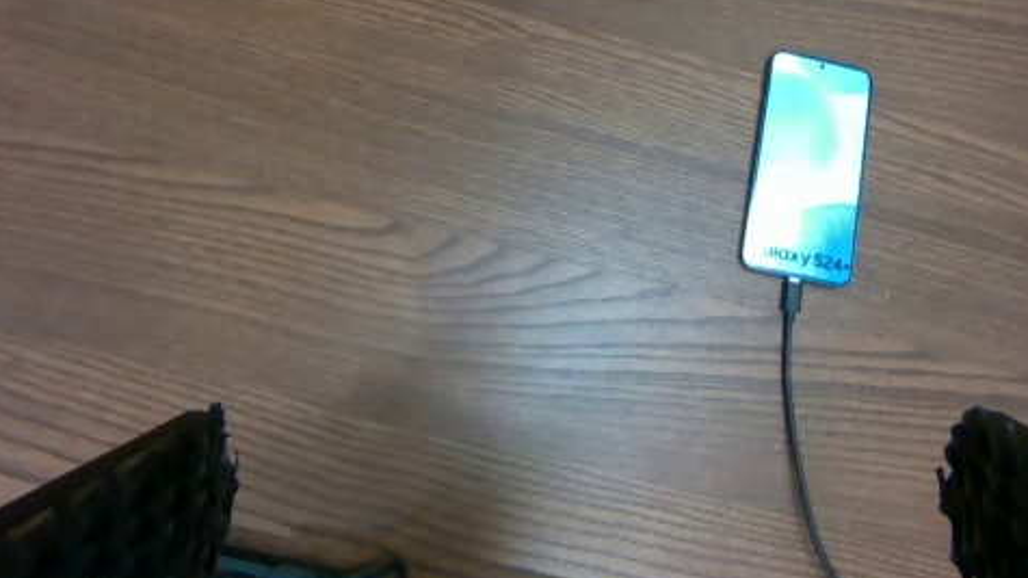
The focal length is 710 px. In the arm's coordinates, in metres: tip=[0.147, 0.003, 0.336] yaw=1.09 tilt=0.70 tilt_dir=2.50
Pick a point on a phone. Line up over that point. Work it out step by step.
Phone: pixel (814, 113)
Spot straight below the gripper: (491, 388)
Error right in the image: about 0.216 m
Error up in the image: about 0.184 m
Image right, in the arm's axes = (cos(yaw), sin(yaw)) = (cos(1.09), sin(1.09)) = (0.462, 0.887)
Image up, in the arm's axes = (-sin(yaw), cos(yaw)) = (-0.887, 0.462)
Move = error right * image right + error up * image up = 0.216 * (0.462, 0.887) + 0.184 * (-0.887, 0.462) = (-0.063, 0.277) m
Goal = tip + move = (0.147, 0.003) + (-0.063, 0.277) = (0.084, 0.280) m
Length of the move = sqrt((-0.063)^2 + 0.277^2) = 0.284 m
Already lined up (within 0.02 m)? 0.284 >= 0.02, so no
